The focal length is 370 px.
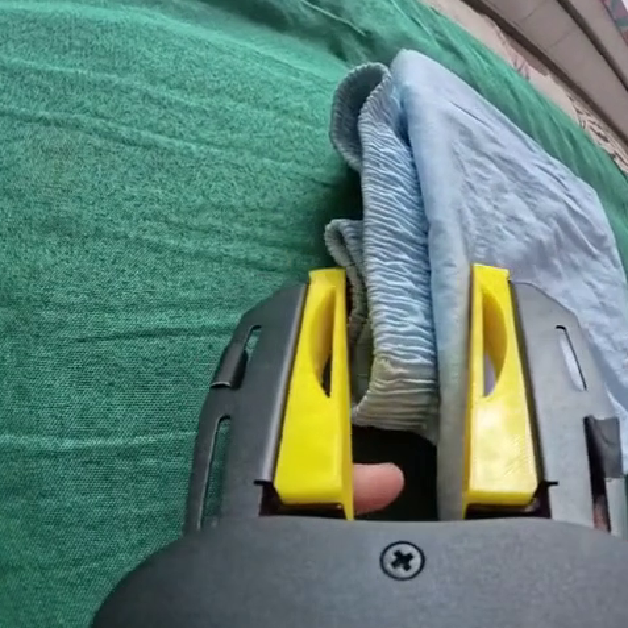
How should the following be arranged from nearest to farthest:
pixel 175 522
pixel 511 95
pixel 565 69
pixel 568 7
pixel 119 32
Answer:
pixel 175 522
pixel 119 32
pixel 511 95
pixel 568 7
pixel 565 69

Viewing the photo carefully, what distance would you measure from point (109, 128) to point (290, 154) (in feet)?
0.52

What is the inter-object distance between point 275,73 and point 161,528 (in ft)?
1.34

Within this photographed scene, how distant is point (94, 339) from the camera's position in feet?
0.68

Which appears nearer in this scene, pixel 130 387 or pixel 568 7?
pixel 130 387

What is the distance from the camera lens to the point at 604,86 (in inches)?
73.62

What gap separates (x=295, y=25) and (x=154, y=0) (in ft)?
0.59

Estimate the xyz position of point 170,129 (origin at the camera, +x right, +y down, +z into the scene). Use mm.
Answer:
(-122, -141, 272)

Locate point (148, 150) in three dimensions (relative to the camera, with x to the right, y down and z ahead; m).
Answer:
(-0.131, -0.117, 0.258)

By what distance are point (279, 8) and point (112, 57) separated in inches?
9.29

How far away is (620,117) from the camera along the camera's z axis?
2166mm

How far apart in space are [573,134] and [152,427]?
45.95 inches

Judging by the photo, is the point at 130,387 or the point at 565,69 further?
the point at 565,69

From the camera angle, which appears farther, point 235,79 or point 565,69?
point 565,69

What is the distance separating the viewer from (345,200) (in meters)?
0.34

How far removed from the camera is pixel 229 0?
346 mm

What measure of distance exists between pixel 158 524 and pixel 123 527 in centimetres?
2.0

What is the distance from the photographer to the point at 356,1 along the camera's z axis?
43.9 cm

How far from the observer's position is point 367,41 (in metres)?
0.45

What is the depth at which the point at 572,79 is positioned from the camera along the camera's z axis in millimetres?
1877

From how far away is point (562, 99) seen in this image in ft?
3.27

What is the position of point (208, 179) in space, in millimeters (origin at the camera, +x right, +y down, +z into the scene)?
(-85, -100, 276)

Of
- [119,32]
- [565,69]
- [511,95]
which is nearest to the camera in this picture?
[119,32]
